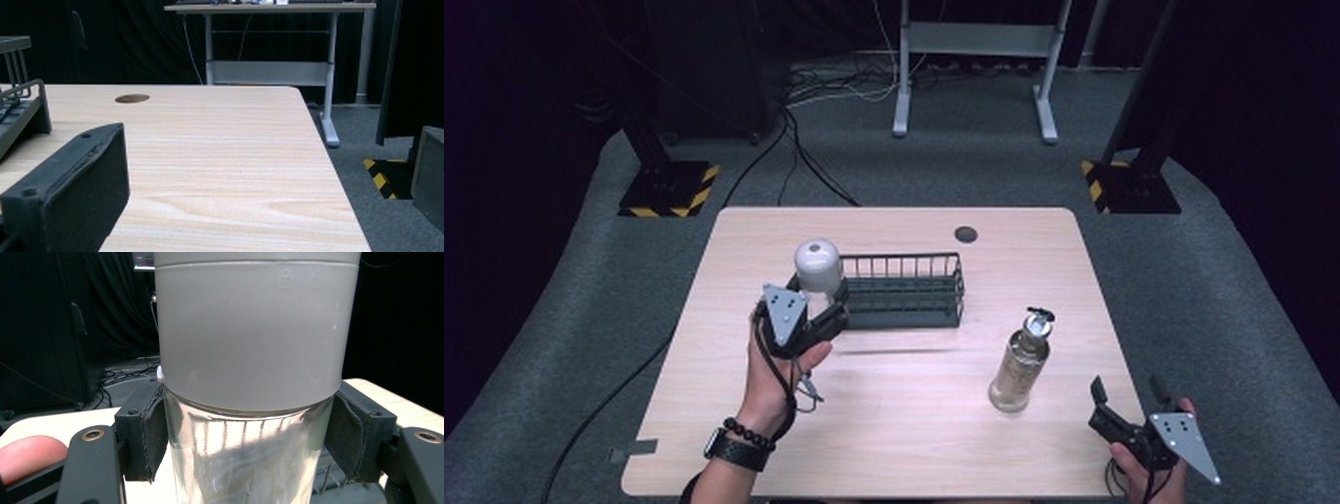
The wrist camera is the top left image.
Input: Measure the surface at (386, 141) to the surface at (376, 236), straight line. Tell me briefly.
Output: About 85 centimeters apart.
Input: Need depth of the surface at (352, 71) from the camera. Tell me briefly.
Output: Approximately 231 centimeters.
Input: Can you estimate how far the surface at (352, 71) is from the surface at (363, 189)? Tell me briefly.
Output: Around 120 centimeters.
Input: camera to the surface at (363, 189) distance pls
Tell me briefly.
Output: Roughly 137 centimeters from the viewpoint.
